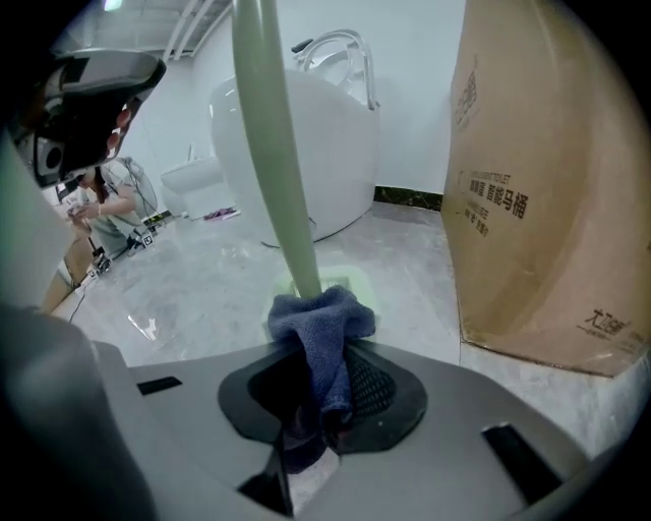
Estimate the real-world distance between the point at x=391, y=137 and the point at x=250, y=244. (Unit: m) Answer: 0.866 metres
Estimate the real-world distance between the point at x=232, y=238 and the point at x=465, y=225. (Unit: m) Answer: 0.720 metres
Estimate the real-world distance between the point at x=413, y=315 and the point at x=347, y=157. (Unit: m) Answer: 0.433 metres
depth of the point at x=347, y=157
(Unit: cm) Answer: 39.4 centimetres
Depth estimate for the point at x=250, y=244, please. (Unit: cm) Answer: 47.0 centimetres
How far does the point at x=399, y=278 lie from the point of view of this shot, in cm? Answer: 29.4 centimetres
